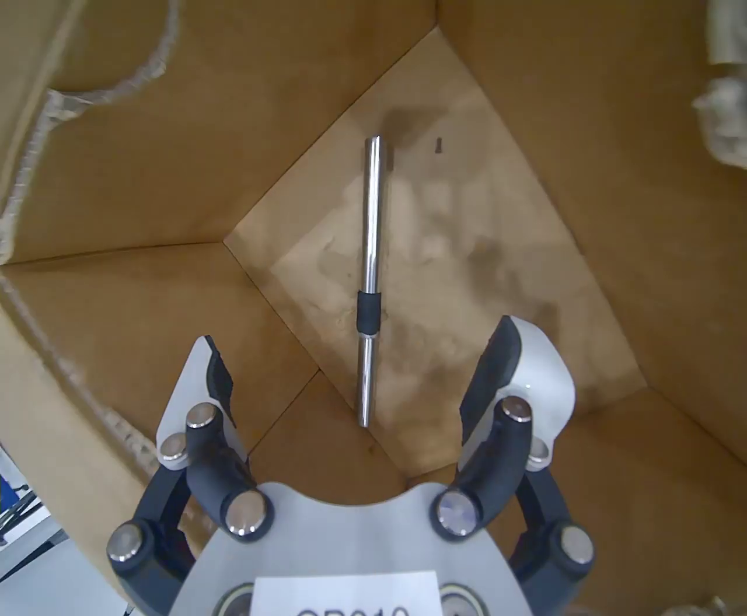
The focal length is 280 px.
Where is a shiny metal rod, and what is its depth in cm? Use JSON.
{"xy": [374, 174], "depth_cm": 18.7}
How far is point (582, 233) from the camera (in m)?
0.165
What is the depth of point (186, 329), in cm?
17.9
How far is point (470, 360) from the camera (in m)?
0.223
